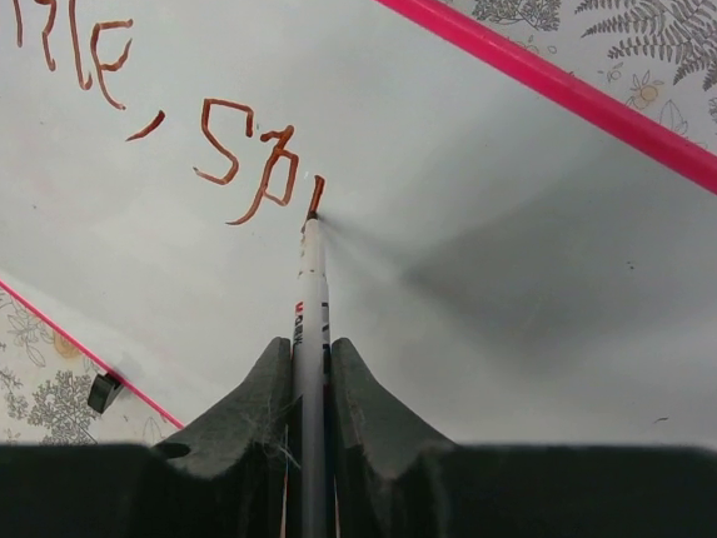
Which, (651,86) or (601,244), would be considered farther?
(651,86)

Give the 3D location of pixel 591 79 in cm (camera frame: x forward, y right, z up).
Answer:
(38.0, 15.6, 12.8)

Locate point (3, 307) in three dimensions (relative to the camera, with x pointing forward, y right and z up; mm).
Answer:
(390, -272, -29)

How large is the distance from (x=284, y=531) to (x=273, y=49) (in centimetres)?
13.1

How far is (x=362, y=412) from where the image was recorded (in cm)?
9.2

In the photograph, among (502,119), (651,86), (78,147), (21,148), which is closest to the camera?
(502,119)

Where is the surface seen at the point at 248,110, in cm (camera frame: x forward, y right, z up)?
(17.7, -3.7, 5.2)

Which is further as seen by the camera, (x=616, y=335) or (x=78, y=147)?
(x=78, y=147)

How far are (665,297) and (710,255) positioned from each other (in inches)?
0.63

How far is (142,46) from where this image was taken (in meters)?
0.182

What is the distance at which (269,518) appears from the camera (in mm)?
76

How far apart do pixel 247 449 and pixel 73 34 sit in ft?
0.620

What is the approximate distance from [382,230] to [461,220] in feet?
0.089

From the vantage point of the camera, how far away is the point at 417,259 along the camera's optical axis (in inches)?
7.05

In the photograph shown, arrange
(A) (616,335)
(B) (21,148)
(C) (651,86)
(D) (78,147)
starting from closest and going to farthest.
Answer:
(A) (616,335), (D) (78,147), (B) (21,148), (C) (651,86)

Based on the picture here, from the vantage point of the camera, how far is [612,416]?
0.180 metres

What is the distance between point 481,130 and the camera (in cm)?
14.6

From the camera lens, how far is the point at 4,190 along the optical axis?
27.9cm

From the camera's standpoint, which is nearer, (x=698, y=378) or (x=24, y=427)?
(x=698, y=378)

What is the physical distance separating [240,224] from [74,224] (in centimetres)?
11.5

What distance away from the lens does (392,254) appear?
0.183 metres

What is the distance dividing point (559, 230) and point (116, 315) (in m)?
0.246

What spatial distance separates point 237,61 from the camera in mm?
169
